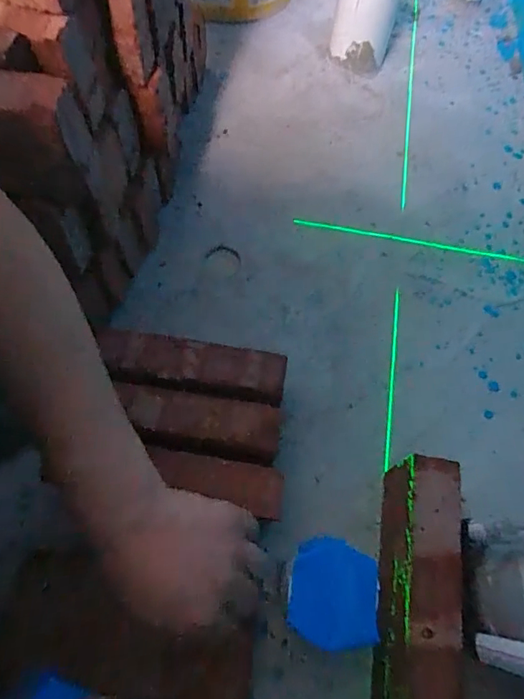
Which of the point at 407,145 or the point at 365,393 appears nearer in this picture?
the point at 365,393

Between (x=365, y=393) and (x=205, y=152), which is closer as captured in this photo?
(x=365, y=393)

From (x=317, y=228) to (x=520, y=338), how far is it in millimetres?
329

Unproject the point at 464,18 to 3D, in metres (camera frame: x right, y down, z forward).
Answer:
(0.442, -0.721, 0.917)

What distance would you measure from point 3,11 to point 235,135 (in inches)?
16.87

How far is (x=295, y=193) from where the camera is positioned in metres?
0.724

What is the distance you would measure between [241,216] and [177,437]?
388 millimetres

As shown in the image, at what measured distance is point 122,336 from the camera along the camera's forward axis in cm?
50.5

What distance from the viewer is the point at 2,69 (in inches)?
13.90

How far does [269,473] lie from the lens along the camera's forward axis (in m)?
0.456

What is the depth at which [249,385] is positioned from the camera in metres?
0.493

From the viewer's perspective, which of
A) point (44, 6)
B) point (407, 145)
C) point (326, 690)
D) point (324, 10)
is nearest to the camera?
point (44, 6)

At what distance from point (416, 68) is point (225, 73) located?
0.379m

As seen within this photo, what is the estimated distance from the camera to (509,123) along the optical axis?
0.789m

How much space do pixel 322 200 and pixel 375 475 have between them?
16.46 inches

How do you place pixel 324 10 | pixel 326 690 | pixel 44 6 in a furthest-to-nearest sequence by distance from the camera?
pixel 324 10 → pixel 326 690 → pixel 44 6

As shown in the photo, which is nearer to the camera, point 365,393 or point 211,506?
point 211,506

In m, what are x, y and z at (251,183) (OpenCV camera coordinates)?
(-0.015, -0.272, 0.739)

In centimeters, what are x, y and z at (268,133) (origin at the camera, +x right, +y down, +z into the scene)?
(1.3, -37.9, 78.2)

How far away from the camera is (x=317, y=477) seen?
1.773 ft

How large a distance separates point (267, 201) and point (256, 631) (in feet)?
1.837

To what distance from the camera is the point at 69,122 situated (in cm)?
36.4

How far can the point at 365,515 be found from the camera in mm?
518
